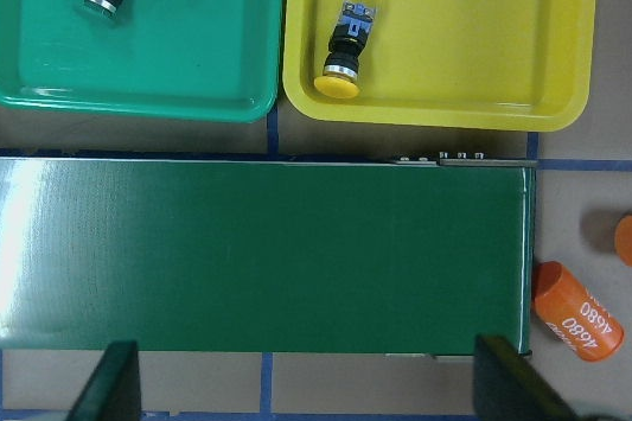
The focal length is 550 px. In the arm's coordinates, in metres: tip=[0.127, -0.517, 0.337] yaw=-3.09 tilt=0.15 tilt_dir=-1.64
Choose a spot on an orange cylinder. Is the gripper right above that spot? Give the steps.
Orange cylinder: pixel (572, 312)
Going straight down, the gripper lands at: (273, 237)
Error right in the picture ~ 0.259 m
Error up in the picture ~ -0.077 m
Picture right, in the arm's axes = (cos(yaw), sin(yaw)) = (cos(-3.09), sin(-3.09)) = (-0.999, -0.052)
Picture up, in the arm's axes = (-sin(yaw), cos(yaw)) = (0.052, -0.999)
Move = error right * picture right + error up * picture up = 0.259 * (-0.999, -0.052) + (-0.077) * (0.052, -0.999) = (-0.263, 0.063) m
Target = tip + move = (0.127, -0.517) + (-0.263, 0.063) = (-0.136, -0.454) m
Distance to move = sqrt((-0.263)**2 + 0.063**2) = 0.270 m
Lined up (within 0.02 m)? 0.270 >= 0.02, so no
